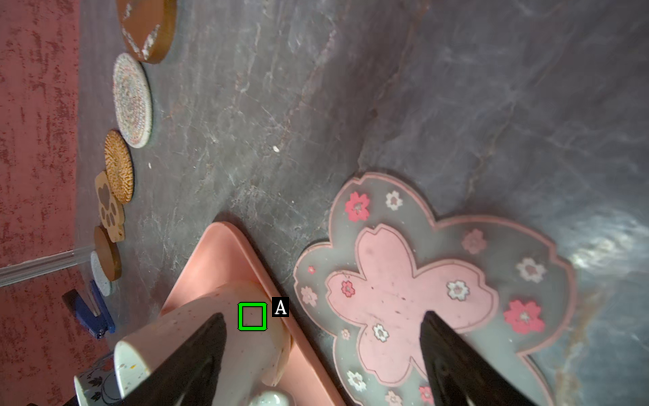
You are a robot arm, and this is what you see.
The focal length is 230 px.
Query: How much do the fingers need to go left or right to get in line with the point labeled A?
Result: left: 4.7 centimeters
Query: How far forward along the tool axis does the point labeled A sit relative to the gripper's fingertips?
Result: 4.9 centimeters
